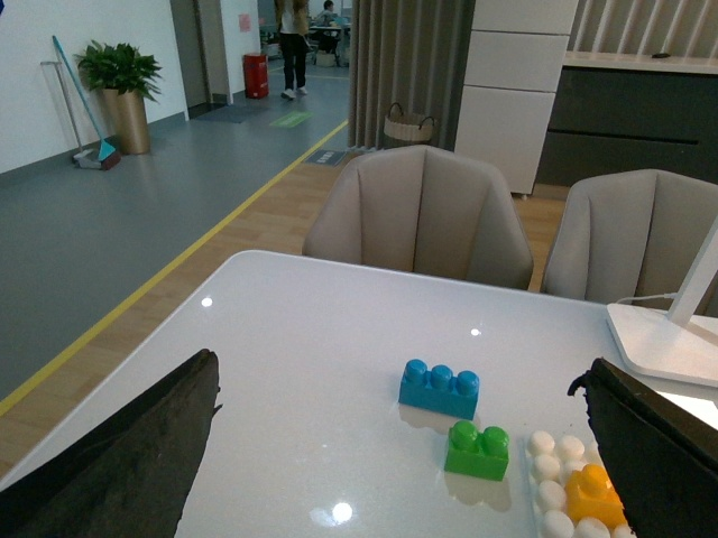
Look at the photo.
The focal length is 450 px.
[request] How long is the blue brick @ x=434, y=391, measured along its longest visible side?
(1) 4.5 cm
(2) 9.2 cm
[reply] 2
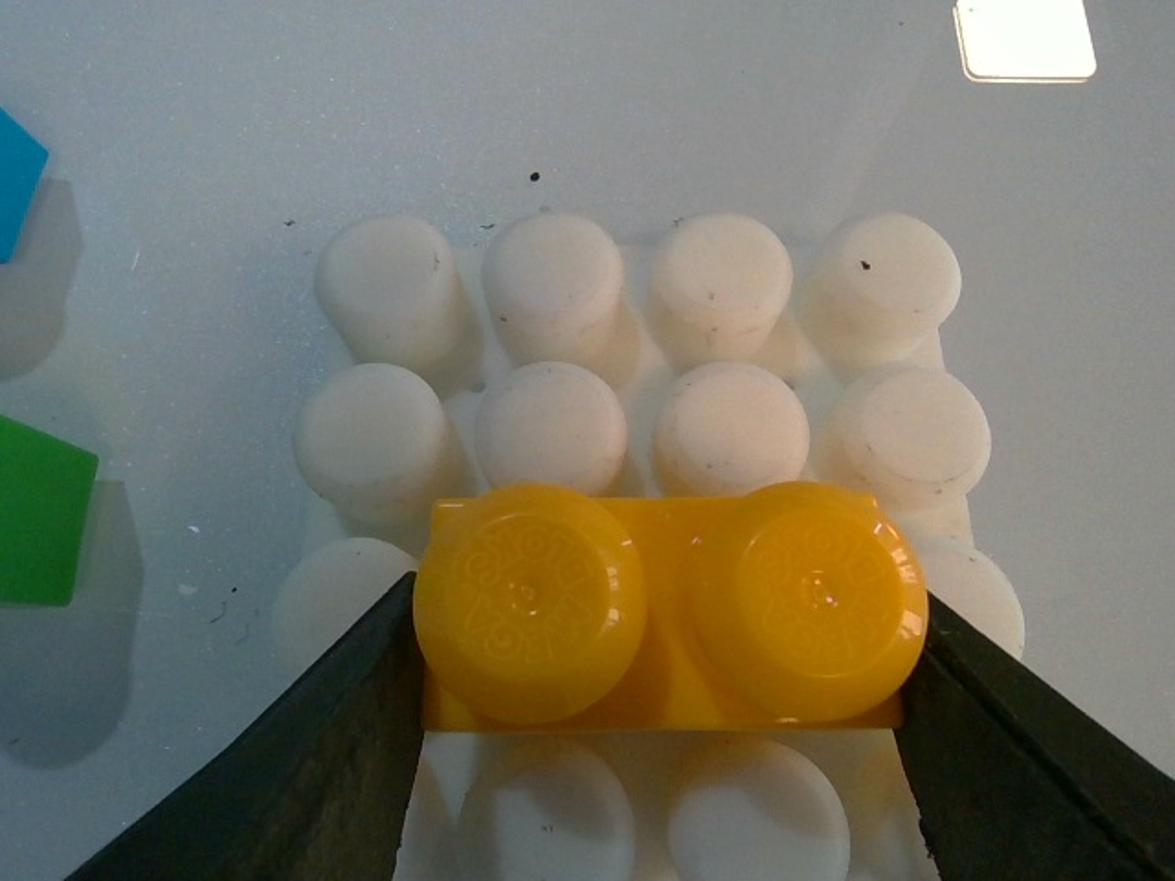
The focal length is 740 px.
[request] How long is the yellow block, measured along its longest visible side?
(1) 3.7 cm
(2) 2.4 cm
(3) 8.4 cm
(4) 5.5 cm
[reply] 4
